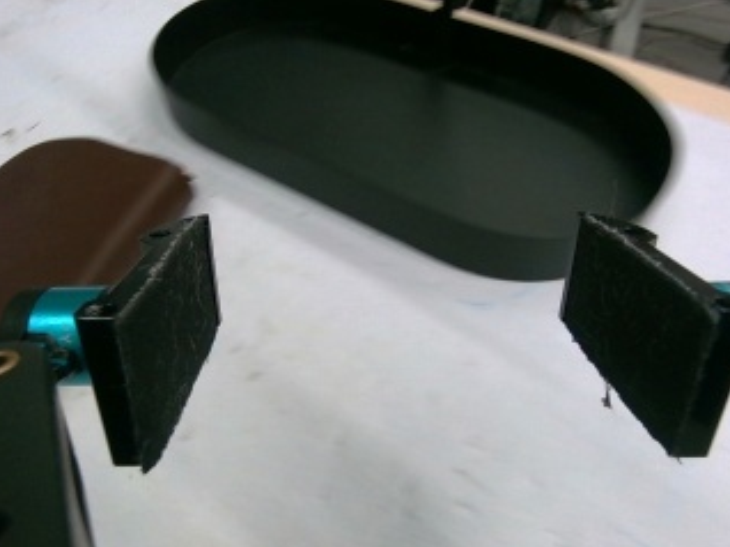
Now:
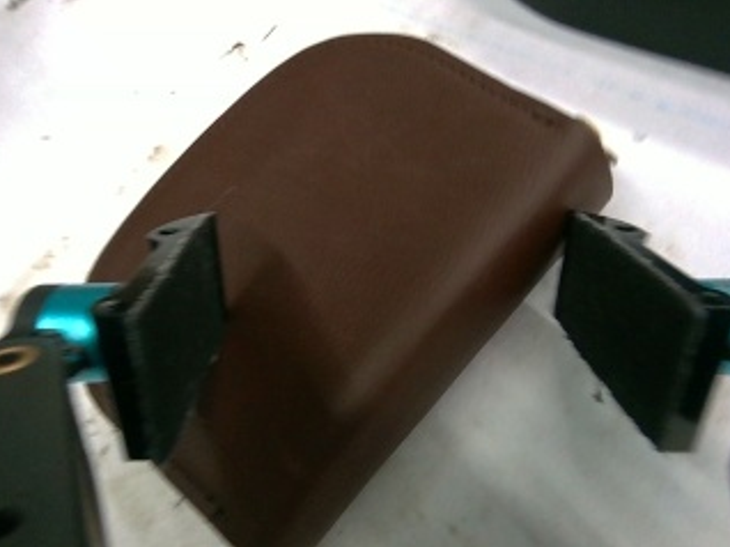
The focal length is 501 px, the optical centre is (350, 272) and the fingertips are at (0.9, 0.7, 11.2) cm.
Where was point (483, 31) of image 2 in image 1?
[157, 141]
